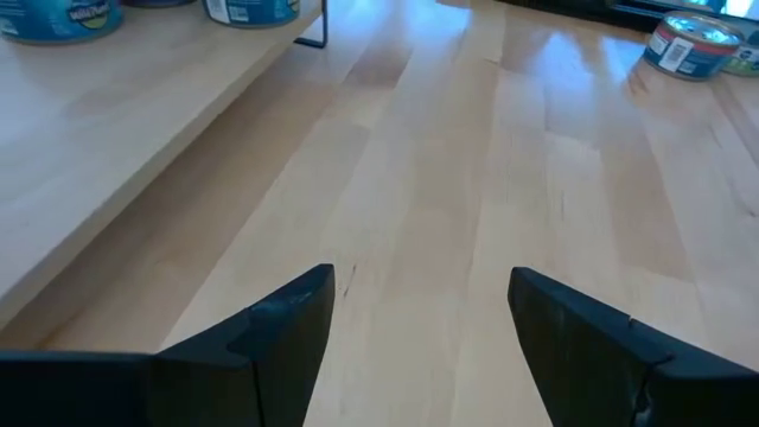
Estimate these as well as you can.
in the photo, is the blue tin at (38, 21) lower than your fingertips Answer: nope
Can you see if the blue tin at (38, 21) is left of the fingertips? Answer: yep
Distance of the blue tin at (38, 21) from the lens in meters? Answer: 0.246m
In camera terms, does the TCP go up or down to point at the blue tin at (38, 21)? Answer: up
